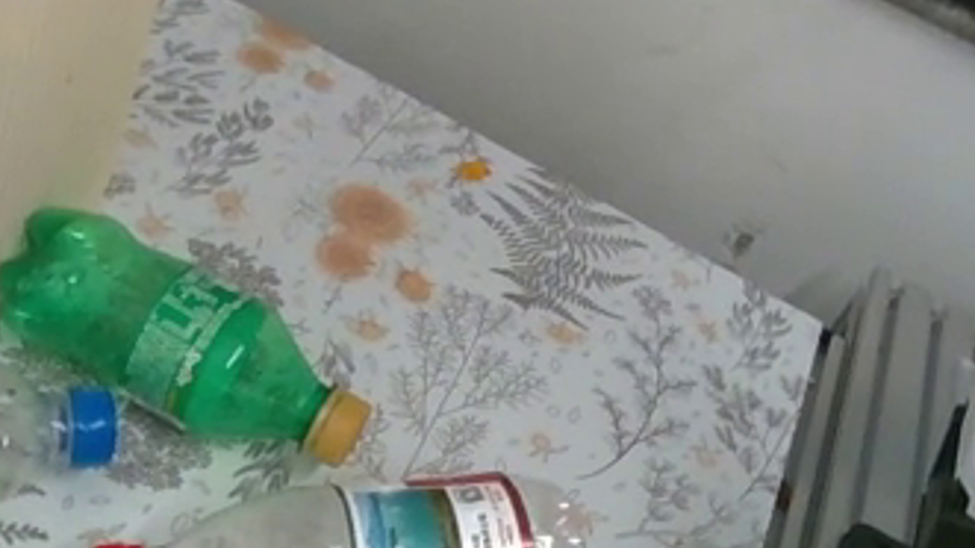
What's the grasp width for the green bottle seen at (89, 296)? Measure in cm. About 5.6 centimeters.
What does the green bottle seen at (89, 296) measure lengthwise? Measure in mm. About 155 millimeters.
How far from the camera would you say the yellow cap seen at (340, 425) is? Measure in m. About 0.464 meters.
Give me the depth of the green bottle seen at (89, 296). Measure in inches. About 18.3 inches.
